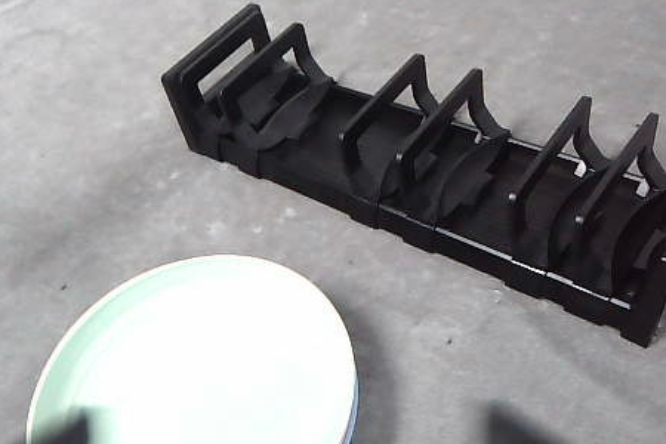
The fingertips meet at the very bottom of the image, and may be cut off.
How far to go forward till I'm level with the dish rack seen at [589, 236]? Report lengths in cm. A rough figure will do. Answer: 27cm
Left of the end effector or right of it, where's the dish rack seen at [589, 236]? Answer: Right
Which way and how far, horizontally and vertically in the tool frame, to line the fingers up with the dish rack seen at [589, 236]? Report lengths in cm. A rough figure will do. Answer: Right: 18cm; down: 5cm
